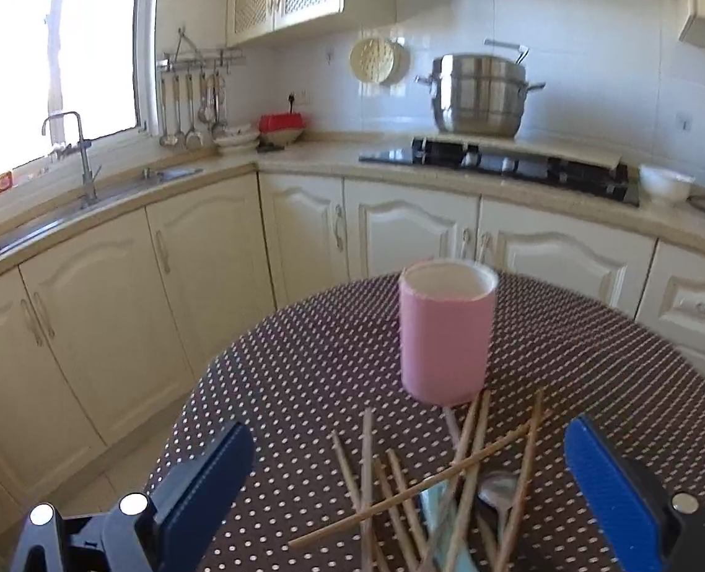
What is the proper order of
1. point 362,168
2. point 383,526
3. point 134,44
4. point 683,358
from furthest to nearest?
point 134,44
point 362,168
point 683,358
point 383,526

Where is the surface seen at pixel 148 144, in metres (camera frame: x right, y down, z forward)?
(-0.919, -0.630, 1.436)

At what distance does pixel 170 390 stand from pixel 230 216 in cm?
63.3

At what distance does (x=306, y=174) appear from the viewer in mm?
1141

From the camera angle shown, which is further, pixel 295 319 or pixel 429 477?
pixel 295 319

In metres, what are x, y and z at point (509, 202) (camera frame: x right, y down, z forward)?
(0.338, -0.189, 0.772)

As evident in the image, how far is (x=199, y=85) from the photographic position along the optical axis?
150.9 cm

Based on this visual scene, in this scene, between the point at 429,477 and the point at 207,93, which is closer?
the point at 429,477

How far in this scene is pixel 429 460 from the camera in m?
0.271

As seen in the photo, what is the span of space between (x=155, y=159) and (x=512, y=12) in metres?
1.534

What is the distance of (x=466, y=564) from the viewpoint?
183 millimetres

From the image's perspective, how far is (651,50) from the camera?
75.4 cm

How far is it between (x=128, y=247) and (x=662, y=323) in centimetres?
138.5

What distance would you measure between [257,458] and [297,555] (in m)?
0.095

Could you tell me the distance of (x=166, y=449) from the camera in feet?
0.961

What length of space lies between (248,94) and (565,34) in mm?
1462

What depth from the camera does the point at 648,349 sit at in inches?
13.90

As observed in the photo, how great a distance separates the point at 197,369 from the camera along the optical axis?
1.281 meters

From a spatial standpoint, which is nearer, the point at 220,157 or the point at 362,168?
the point at 362,168

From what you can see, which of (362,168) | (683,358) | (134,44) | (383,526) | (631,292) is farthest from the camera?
(134,44)

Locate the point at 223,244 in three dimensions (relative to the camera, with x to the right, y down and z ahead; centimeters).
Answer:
(-44.5, -14.7, 126.3)

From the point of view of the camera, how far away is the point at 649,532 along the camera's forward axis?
0.160 ft

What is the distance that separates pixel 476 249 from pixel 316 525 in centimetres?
76.6
